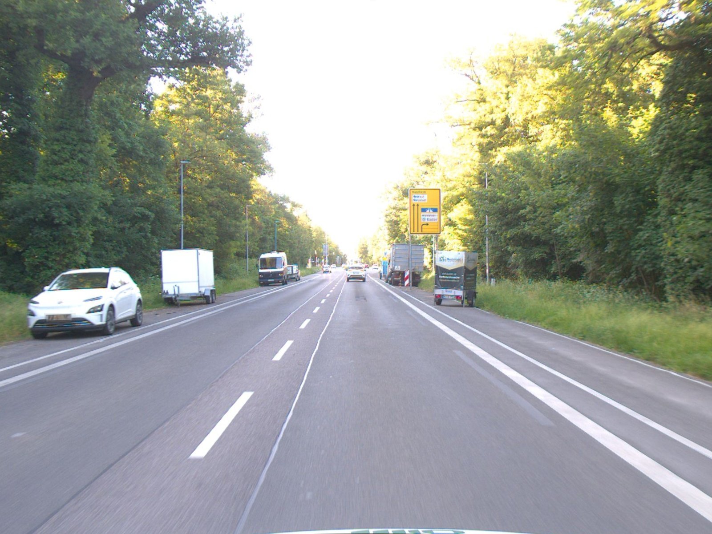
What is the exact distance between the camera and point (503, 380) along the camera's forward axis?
9.92m

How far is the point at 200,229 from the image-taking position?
56.4 metres

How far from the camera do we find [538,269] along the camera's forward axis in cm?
4159

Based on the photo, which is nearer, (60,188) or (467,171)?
(60,188)

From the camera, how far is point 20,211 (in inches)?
1146

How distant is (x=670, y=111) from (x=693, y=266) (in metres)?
4.91

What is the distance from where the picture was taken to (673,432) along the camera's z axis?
6.89 metres

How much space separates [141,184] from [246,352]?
32.9m

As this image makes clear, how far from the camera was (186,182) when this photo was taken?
57.2 m

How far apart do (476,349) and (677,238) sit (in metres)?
8.83

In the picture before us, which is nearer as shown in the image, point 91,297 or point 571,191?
point 91,297

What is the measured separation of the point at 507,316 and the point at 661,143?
7156 mm

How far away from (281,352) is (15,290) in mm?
23910

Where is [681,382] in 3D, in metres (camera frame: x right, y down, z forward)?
(4.57, 1.55, 10.01)

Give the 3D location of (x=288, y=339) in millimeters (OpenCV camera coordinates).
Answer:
(-1418, 1459, 15169)

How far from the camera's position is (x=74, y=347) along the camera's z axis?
15.1 m

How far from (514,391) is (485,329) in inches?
360

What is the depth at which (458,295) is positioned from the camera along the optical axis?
2843 cm

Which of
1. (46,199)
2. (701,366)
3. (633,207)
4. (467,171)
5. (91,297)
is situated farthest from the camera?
(467,171)

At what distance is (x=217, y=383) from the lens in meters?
9.66

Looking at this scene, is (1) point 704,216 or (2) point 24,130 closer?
(1) point 704,216

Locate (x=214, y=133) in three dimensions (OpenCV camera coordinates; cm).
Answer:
(-1365, -1226, 6949)

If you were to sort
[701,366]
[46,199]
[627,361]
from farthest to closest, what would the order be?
1. [46,199]
2. [627,361]
3. [701,366]
